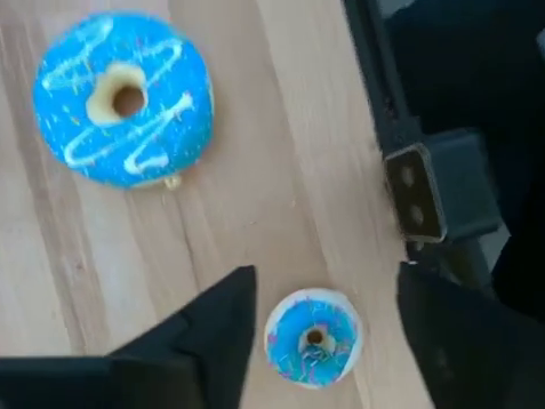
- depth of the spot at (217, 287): 8.9 centimeters.
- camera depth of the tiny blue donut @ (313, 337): 17.2 centimeters.
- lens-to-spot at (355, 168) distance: 18.8 centimeters.
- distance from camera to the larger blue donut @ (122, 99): 17.1 centimeters.
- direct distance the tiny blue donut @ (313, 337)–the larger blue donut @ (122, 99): 14.0 centimeters.
